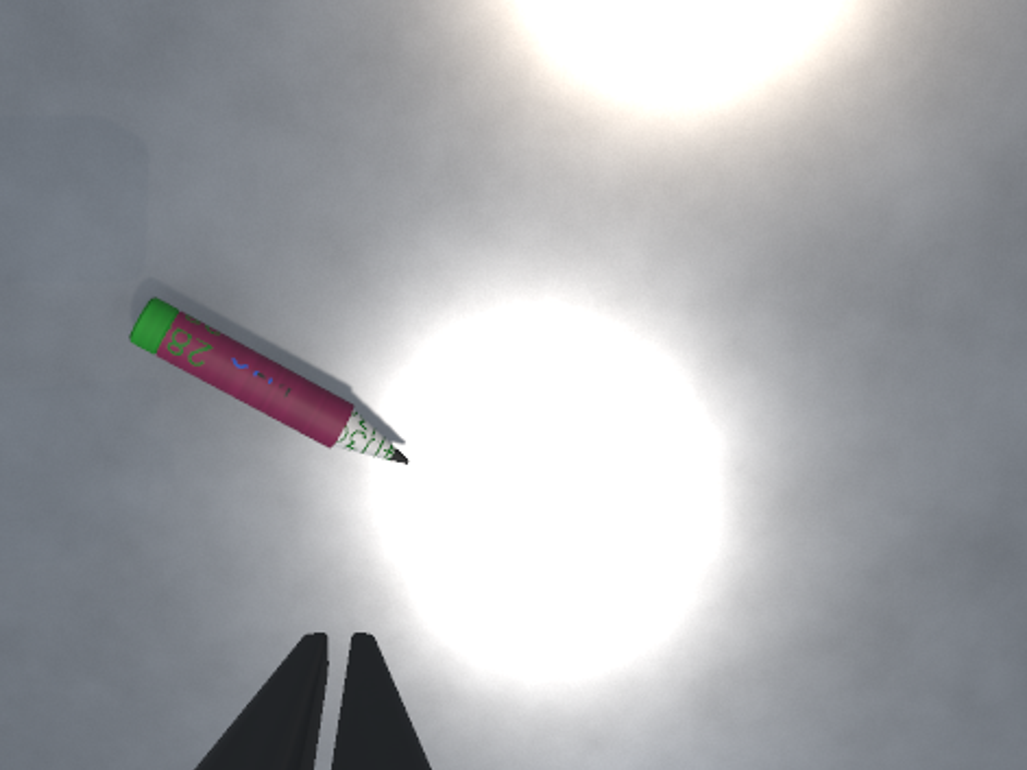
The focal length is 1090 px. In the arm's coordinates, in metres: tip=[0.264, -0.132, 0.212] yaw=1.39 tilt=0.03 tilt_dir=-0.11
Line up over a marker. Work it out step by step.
Marker: at (258, 380)
Spot straight below the gripper: (395, 245)
Error right in the image ≈ -0.045 m
Error up in the image ≈ -0.042 m
Image right, in the arm's axes = (cos(yaw), sin(yaw)) = (cos(1.39), sin(1.39)) = (0.180, 0.984)
Image up, in the arm's axes = (-sin(yaw), cos(yaw)) = (-0.984, 0.180)
Move = error right * image right + error up * image up = -0.045 * (0.180, 0.984) + (-0.042) * (-0.984, 0.180) = (0.033, -0.052) m
Goal = tip + move = (0.264, -0.132) + (0.033, -0.052) = (0.297, -0.184) m
Length of the move = sqrt(0.033^2 + (-0.052)^2) = 0.062 m
Lined up before moving (within 0.02 m)? 0.062 >= 0.02, so no
